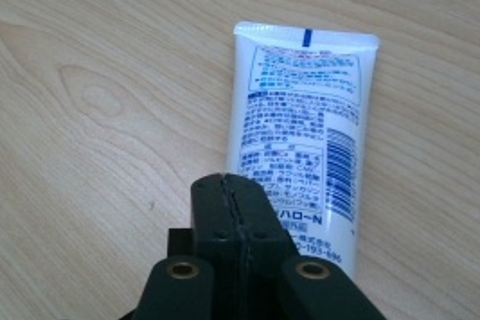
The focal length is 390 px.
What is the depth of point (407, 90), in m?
0.16
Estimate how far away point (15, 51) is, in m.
0.20
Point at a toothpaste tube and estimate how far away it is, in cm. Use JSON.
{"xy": [302, 67], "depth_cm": 15.2}
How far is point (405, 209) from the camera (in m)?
0.14
